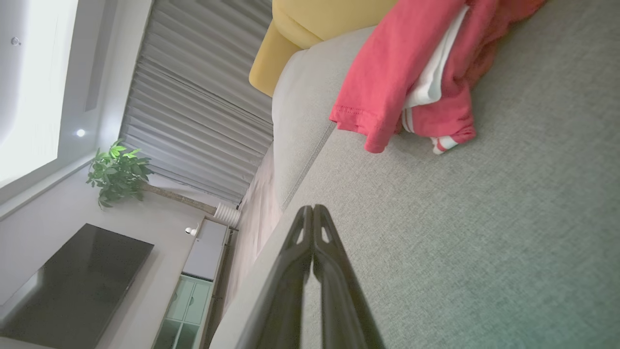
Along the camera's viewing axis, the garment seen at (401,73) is 0.17 metres out.
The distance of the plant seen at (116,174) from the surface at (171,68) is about 1.58 metres.
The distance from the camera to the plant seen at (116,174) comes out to 2.92 metres.
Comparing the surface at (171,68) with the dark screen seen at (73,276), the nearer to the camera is the dark screen seen at (73,276).
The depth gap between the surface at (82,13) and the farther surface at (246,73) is 1.16 metres.
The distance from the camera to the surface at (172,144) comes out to 3.69 metres.
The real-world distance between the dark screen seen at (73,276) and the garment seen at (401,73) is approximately 2.89 metres.
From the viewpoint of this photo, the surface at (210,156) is 3.88 metres away.
